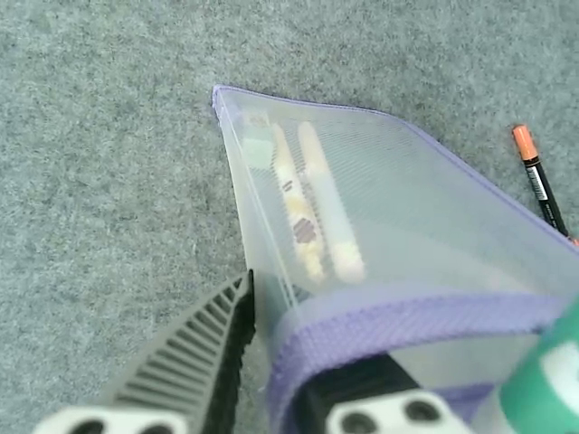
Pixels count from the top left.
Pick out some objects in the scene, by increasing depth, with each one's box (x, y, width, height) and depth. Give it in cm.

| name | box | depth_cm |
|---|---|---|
| white eraser | [241, 111, 34, 59] | 21.6 |
| black orange marker | [513, 125, 56, 112] | 31.3 |

